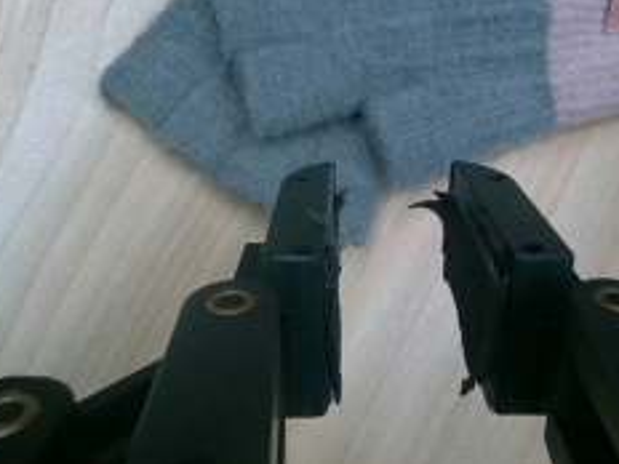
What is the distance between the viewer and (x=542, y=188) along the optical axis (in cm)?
19.5

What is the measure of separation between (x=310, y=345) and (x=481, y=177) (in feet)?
0.15

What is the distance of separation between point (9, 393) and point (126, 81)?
0.13m

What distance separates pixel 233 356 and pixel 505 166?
6.04 inches

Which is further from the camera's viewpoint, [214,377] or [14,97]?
[14,97]

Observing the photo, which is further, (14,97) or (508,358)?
(14,97)

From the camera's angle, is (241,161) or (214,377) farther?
(241,161)

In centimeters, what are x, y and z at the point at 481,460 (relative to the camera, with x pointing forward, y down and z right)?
(18.0, 7.2, 5.5)

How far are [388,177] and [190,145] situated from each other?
0.199ft

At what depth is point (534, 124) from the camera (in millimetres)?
187

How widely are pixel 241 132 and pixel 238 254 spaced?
1.46 inches

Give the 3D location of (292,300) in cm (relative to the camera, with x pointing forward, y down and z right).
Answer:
(8.2, 1.0, -0.2)

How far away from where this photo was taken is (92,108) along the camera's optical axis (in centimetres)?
18.1

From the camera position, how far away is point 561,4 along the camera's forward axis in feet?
0.60

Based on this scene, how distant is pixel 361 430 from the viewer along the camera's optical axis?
0.18 m

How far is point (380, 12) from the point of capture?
0.590 ft

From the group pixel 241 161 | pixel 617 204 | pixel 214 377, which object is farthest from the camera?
pixel 617 204

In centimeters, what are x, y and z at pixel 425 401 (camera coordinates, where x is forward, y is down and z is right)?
(18.0, 5.3, 3.7)

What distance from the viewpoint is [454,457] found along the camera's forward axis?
0.587 feet

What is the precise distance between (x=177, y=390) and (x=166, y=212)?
0.12 m

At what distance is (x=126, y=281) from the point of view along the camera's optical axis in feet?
0.57

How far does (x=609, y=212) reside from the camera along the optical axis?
197 millimetres

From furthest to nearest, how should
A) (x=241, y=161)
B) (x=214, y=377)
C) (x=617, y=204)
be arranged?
(x=617, y=204)
(x=241, y=161)
(x=214, y=377)
